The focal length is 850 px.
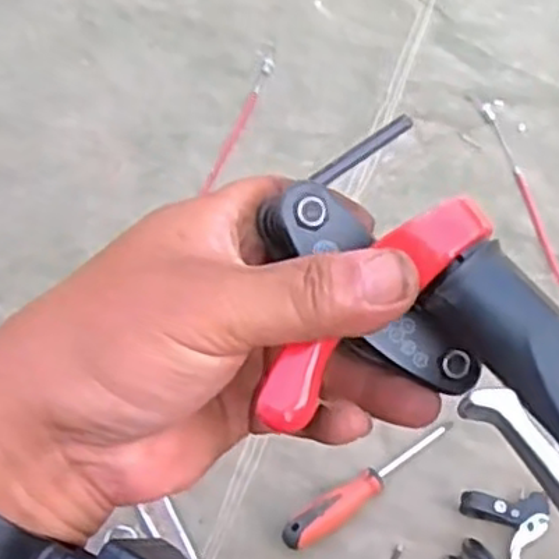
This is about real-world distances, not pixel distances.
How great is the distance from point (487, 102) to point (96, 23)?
52.0 centimetres

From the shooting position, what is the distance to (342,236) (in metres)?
0.272

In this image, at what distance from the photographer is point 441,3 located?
112.9 centimetres

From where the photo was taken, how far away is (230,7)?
1158mm

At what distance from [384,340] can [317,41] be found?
0.906m

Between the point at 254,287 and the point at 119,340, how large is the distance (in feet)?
0.130

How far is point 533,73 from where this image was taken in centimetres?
106.6

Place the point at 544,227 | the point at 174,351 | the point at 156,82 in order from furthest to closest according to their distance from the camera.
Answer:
the point at 156,82 → the point at 544,227 → the point at 174,351

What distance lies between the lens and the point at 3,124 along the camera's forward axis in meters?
1.072

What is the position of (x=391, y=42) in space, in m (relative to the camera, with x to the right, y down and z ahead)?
(0.145, -0.300, 1.106)

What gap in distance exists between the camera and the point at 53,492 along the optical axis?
0.817 feet

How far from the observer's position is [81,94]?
43.40 inches

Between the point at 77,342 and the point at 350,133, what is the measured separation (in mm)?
838

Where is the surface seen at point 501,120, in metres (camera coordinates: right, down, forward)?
(0.268, -0.190, 1.022)

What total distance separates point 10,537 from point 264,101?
888mm

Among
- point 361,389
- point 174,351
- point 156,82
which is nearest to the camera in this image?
point 174,351

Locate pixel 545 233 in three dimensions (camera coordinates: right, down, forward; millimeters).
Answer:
(297, -51, 930)

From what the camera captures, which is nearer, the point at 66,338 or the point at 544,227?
the point at 66,338

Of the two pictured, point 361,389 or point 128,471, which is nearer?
point 128,471

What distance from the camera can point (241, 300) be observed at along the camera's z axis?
0.771ft

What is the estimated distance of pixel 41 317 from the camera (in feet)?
0.800

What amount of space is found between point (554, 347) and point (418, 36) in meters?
0.939
